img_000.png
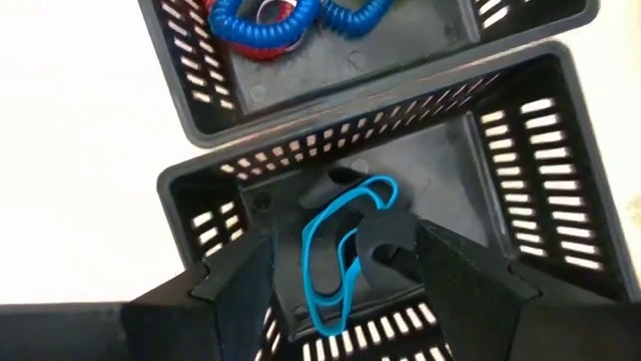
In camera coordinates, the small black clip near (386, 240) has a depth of 143 mm.
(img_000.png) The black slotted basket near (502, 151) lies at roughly 156 mm from the camera.
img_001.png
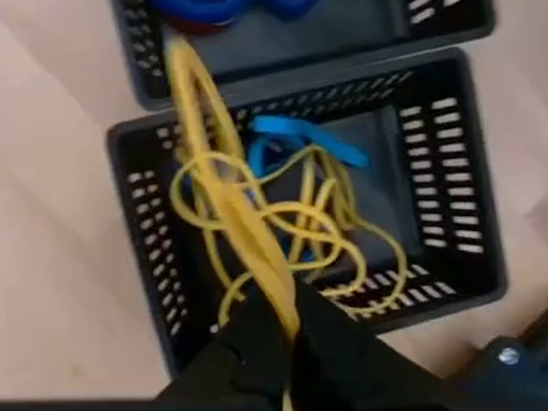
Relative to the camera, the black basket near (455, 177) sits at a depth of 231 mm.
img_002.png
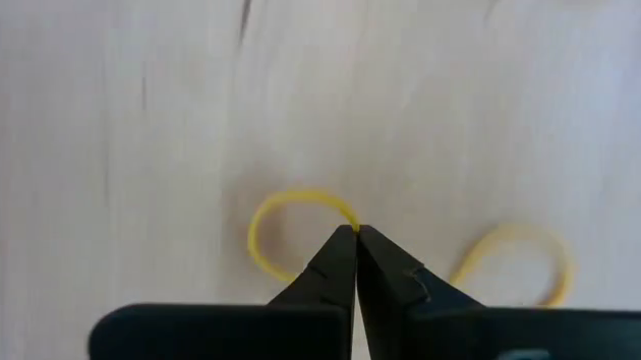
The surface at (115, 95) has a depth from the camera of 130 mm.
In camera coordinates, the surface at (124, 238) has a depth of 137 mm.
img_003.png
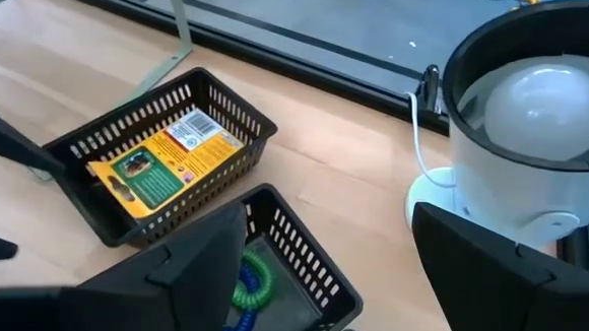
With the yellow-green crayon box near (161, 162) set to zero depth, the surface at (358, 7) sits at 1868 mm.
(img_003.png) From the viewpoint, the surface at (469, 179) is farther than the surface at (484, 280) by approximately 148 mm.
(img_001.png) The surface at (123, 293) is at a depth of 244 mm.
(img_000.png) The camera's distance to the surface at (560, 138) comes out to 127 mm.
